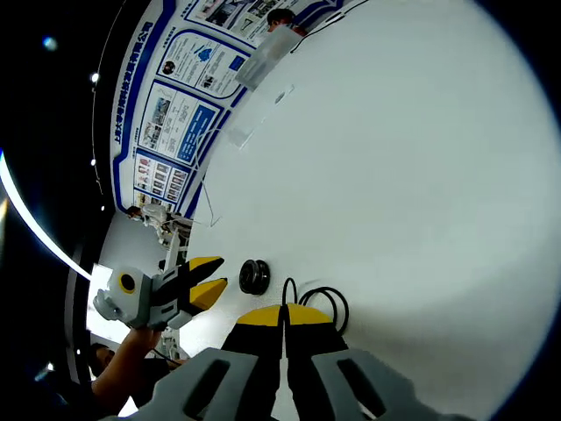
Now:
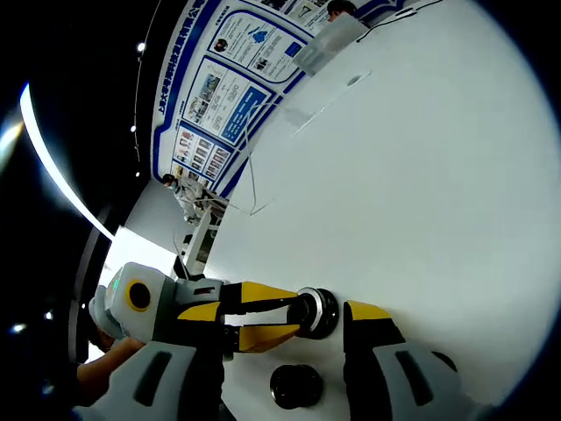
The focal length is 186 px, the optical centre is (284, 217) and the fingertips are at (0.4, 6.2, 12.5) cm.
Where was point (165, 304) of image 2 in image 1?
[146, 289]
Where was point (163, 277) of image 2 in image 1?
[142, 273]
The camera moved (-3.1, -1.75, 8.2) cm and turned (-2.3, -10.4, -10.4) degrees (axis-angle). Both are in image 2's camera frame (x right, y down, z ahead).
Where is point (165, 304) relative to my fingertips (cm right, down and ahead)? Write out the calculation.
In image 1: (146, 289)
Lens distortion: too large to triangulate
Estimated depth ≈ 13.6 cm
Right of the camera ≈ -11.3 cm
Down from the camera ≈ 8.3 cm
From the fingertips = (right, down, depth) - fingertips = (-11.3, 8.3, 13.6) - (0.4, 6.2, 12.5) = (-11.7, 2.1, 1.1) cm
Between the fingers? no
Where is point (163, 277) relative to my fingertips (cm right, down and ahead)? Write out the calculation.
In image 1: (142, 273)
Lens distortion: too large to triangulate
Estimated depth ≈ 14.5 cm
Right of the camera ≈ -11.6 cm
Down from the camera ≈ 5.8 cm
From the fingertips = (right, down, depth) - fingertips = (-11.6, 5.8, 14.5) - (0.4, 6.2, 12.5) = (-12.0, -0.4, 2.0) cm
Between the fingers? no
